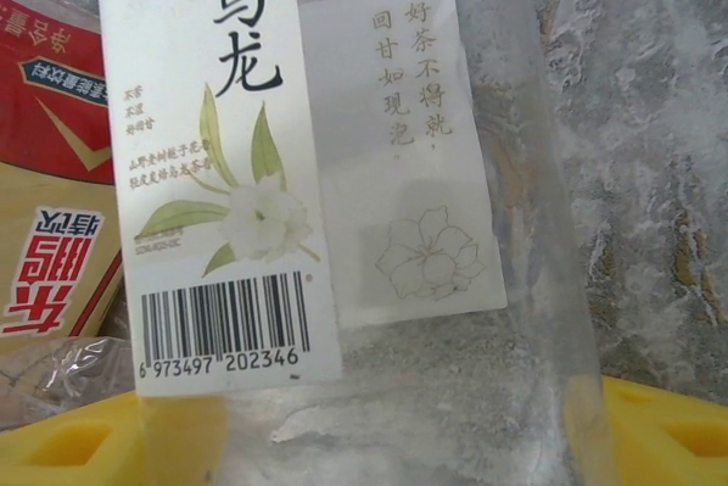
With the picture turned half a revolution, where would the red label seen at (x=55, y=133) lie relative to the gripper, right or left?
right

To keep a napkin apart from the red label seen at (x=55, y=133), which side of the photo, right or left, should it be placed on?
right

